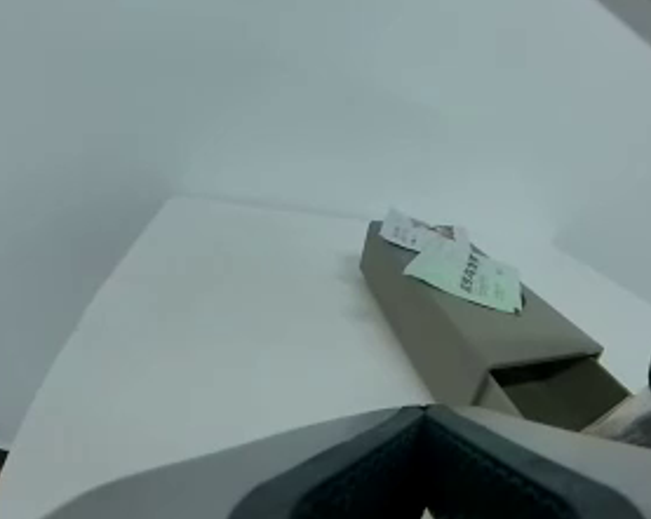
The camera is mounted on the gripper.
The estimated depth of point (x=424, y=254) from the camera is 30.2 cm.
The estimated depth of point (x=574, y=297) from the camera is 46.2 cm.
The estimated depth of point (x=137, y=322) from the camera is 28.2 cm.
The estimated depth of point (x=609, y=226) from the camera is 74.0 cm.
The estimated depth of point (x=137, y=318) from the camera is 28.5 cm.
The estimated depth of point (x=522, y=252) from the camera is 62.6 cm.
